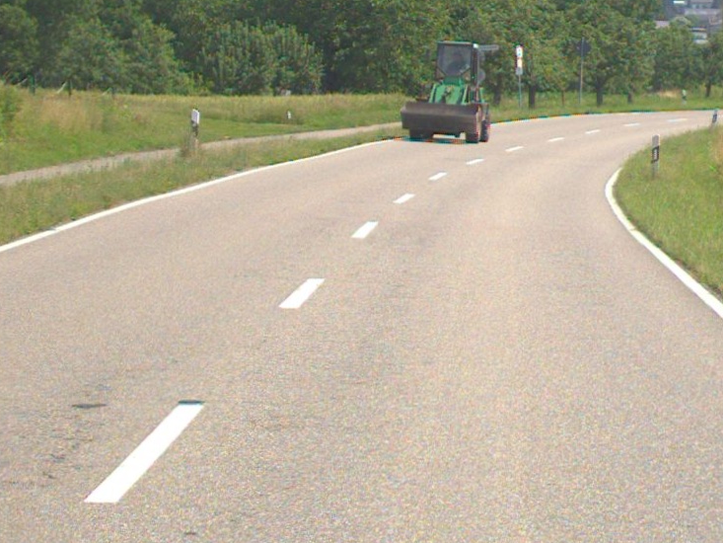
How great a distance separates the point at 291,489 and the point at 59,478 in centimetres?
94

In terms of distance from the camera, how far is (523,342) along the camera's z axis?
2120cm

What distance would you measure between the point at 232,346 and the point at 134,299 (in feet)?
13.4

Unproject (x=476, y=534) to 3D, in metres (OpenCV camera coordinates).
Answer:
(0.41, 0.92, 11.92)

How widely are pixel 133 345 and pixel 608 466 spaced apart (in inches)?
259

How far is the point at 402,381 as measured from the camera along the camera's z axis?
18.4 meters

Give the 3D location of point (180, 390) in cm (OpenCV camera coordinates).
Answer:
(-92, 60, 1739)

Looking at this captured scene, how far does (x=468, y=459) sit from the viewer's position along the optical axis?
1438cm

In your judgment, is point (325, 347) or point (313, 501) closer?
point (313, 501)

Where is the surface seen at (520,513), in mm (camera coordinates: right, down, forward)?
(587, 889, 12503)

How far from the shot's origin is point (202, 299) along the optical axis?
2479 centimetres

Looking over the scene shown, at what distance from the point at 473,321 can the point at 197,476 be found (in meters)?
9.65

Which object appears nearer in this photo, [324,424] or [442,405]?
[324,424]

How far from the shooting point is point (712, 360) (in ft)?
65.6

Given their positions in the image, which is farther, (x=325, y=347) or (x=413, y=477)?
(x=325, y=347)

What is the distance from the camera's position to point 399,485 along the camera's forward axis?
13.4 metres

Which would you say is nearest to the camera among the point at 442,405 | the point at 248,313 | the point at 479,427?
the point at 479,427

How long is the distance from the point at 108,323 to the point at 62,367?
3584 mm

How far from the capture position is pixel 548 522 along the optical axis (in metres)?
12.3

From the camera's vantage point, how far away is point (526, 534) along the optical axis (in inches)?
470

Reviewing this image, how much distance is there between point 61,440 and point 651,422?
296cm

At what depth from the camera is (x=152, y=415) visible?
16.2 meters

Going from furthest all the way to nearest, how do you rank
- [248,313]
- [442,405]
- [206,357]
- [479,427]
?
[248,313]
[206,357]
[442,405]
[479,427]
